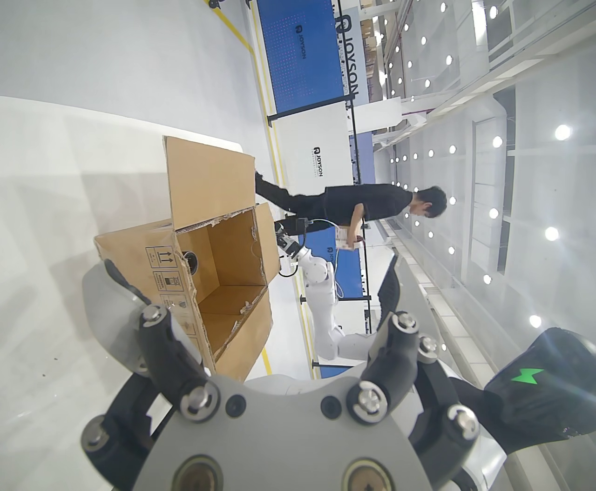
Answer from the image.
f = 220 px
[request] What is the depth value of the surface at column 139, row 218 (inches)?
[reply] ~16.7 inches
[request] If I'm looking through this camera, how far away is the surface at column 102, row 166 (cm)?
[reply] ~36.2 centimetres
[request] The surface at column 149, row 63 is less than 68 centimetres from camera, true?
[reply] no
